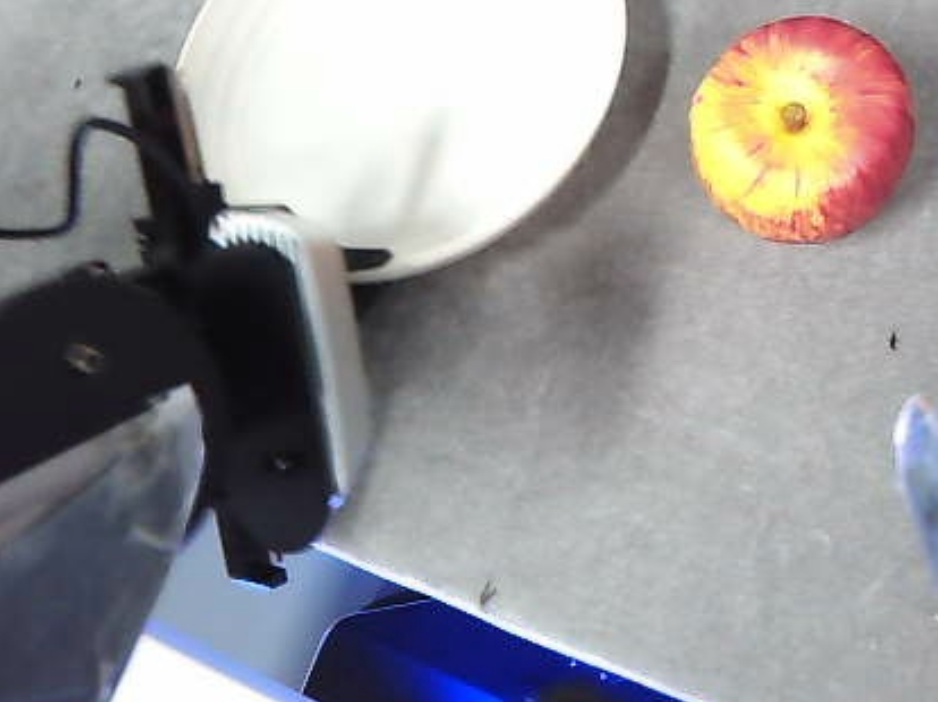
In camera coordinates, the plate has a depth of 44.2 centimetres.
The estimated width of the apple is 6.6 centimetres.
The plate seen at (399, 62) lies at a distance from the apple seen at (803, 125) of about 19.7 centimetres.
